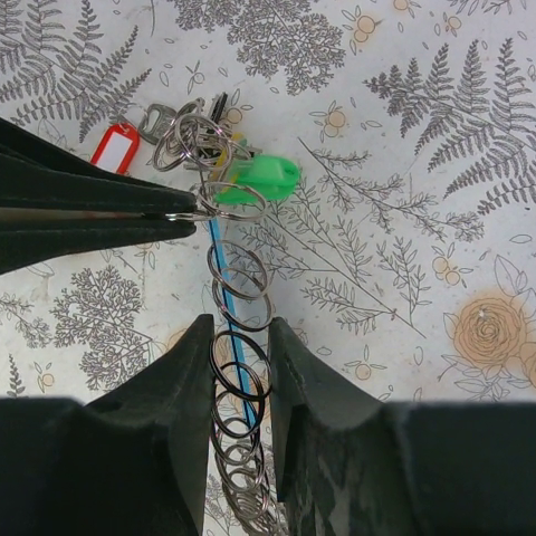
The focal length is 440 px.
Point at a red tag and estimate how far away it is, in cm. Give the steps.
Position in the image: (114, 153)
Opposite edges: (102, 139), (133, 155)
Size in pixels = sqrt((133 - 102)**2 + (155 - 139)**2) = 35 px
True size ~ 2.1 cm
Distance = focal length * true size / size in pixels = 440 * 2.1 / 35 = 26.4 cm
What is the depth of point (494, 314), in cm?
25.2
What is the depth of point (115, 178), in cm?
12.3
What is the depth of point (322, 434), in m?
0.03
